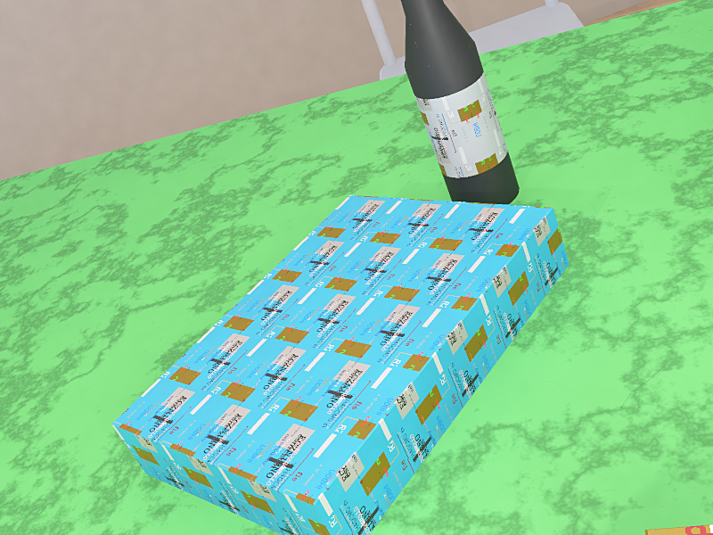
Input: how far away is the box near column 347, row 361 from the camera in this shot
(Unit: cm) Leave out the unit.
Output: 56.4
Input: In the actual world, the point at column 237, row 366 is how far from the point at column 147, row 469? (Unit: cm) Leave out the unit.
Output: 10.1
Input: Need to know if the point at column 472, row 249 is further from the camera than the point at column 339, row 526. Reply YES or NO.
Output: YES
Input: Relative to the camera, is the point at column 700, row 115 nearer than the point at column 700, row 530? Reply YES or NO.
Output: NO
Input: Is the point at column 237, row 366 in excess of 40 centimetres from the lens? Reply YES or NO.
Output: YES
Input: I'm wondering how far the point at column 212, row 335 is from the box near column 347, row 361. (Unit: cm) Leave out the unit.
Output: 13.3
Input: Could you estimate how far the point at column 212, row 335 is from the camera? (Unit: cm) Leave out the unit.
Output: 65.0
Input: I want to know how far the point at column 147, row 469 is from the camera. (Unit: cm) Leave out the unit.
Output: 62.0
